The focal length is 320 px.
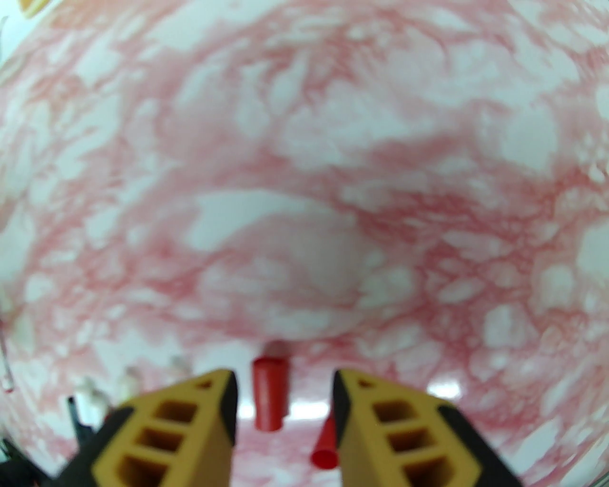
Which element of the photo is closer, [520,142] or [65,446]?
[520,142]

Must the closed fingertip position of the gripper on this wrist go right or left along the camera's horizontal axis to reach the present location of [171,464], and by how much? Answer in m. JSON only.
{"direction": "left", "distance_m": 0.024}

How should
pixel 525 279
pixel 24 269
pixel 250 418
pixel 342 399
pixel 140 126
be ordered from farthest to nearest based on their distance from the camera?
pixel 24 269
pixel 140 126
pixel 250 418
pixel 525 279
pixel 342 399

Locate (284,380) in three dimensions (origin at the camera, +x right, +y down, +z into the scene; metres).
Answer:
(-0.001, 0.071, 0.139)

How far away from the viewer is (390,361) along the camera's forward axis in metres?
0.133

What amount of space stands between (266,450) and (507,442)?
14.1 centimetres

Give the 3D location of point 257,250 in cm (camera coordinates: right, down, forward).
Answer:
(-1.4, 1.0, 15.5)

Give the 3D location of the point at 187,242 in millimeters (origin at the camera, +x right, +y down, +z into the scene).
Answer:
(-53, 7, 167)

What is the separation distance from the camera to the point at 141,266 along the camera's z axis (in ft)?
0.573

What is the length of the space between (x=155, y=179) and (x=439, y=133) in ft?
0.518

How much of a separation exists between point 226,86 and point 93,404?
23.5 cm

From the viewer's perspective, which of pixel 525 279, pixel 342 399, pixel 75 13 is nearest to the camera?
pixel 342 399

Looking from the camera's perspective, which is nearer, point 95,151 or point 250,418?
point 250,418

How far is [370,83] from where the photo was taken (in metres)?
0.146

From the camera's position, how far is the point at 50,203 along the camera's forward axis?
0.210 m

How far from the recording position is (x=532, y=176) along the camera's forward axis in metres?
0.120

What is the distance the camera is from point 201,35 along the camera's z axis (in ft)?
0.587

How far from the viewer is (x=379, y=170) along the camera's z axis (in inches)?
5.59

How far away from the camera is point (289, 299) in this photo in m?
0.149

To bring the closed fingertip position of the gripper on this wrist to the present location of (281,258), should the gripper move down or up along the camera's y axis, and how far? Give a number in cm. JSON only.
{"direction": "up", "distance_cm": 3.5}

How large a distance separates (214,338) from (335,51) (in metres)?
0.168

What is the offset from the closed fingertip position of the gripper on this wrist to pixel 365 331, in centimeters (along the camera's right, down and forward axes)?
(3.4, -0.2, 4.8)

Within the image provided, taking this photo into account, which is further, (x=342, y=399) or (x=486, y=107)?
(x=486, y=107)

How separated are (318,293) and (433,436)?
99 millimetres

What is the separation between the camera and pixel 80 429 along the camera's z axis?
17.0 cm

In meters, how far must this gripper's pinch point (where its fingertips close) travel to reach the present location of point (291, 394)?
0.065

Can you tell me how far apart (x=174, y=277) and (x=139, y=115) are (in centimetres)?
11.0
